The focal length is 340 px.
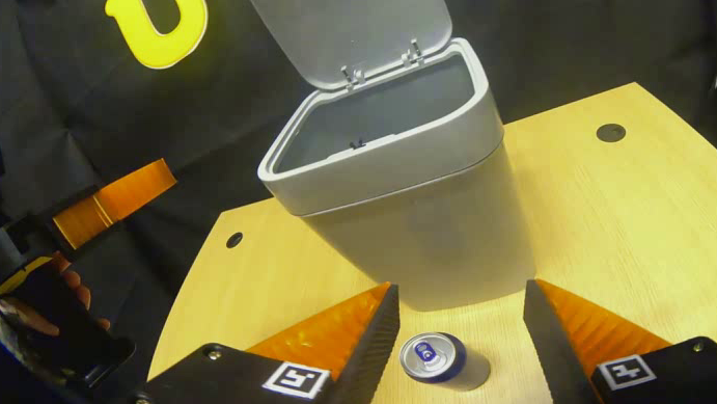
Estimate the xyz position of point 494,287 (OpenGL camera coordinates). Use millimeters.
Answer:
(146, -115, -346)

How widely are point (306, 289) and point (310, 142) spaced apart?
304 mm

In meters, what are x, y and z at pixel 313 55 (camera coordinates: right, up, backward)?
(-0.063, 0.188, -0.358)

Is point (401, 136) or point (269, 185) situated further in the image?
point (269, 185)

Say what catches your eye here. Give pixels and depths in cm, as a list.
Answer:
- white garbage bin (414, 203): 25.7 cm
- wooden desktop (664, 233): 29.1 cm
- pop can (434, 358): 24.0 cm

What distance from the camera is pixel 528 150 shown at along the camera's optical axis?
21.19 inches

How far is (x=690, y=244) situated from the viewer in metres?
0.256

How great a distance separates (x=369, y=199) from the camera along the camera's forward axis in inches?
10.18

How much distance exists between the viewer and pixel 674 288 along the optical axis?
24.0 cm

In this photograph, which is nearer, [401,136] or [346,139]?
[401,136]

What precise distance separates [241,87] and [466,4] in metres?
0.520

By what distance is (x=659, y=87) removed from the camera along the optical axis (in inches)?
19.70

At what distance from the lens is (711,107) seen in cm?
43.7

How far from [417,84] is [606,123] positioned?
0.413 meters

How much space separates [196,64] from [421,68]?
0.577 m

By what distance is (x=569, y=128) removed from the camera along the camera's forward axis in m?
0.522

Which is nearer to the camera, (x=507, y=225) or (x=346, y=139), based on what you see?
(x=507, y=225)

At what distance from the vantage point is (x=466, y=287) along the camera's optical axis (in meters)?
0.348
